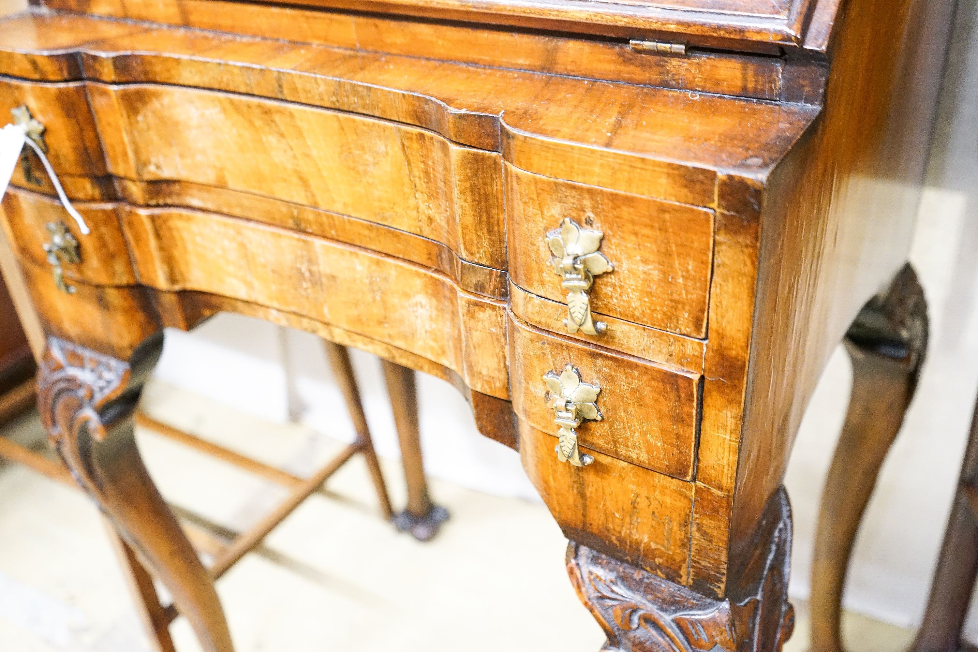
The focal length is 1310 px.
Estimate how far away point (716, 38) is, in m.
0.75
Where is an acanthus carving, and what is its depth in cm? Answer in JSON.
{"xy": [76, 402], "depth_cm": 108.7}
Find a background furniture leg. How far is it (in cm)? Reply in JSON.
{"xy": [411, 455], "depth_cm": 152.8}
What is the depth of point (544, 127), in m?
0.76
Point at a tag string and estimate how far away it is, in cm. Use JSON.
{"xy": [58, 186], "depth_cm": 97.5}
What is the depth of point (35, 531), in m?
1.65
